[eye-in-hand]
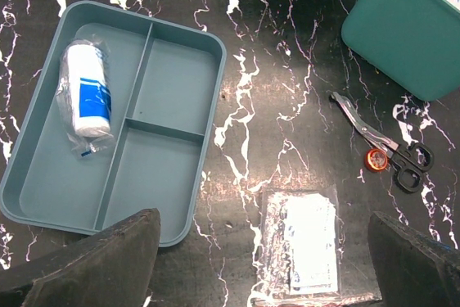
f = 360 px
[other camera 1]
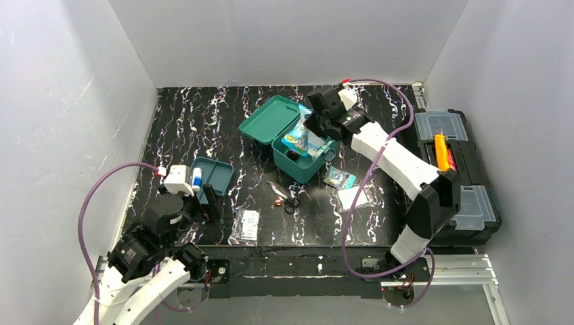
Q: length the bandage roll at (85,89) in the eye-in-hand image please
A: 4.3 inches
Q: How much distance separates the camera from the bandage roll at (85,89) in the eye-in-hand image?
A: 12.4 inches
